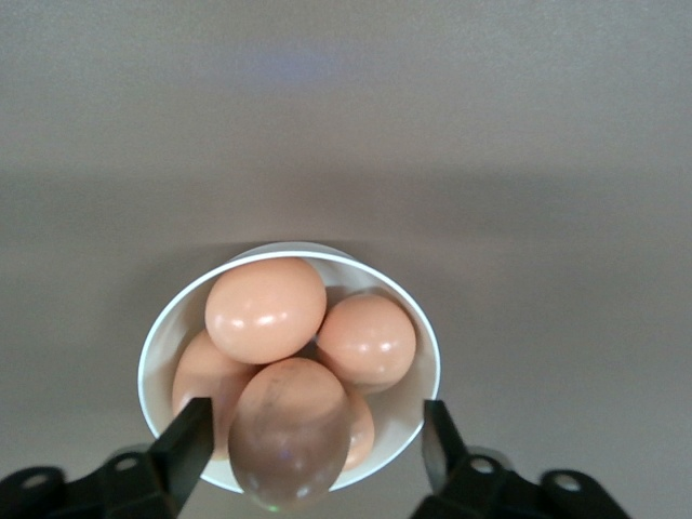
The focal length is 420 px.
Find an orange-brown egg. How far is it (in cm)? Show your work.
Location: (289, 438)
Edge pixels: (236, 417), (347, 451)
Size in the image = sqrt((347 - 236)^2 + (451 - 417)^2) = 116 px
Actual size: about 4.0 cm
Distance from the camera = focal length * actual size / size in the image = 420 * 4.0 / 116 = 14.5 cm
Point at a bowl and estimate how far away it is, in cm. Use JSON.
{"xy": [397, 406], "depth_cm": 18.0}
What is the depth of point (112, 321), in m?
0.193
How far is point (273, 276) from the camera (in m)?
0.152
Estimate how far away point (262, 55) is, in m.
0.162
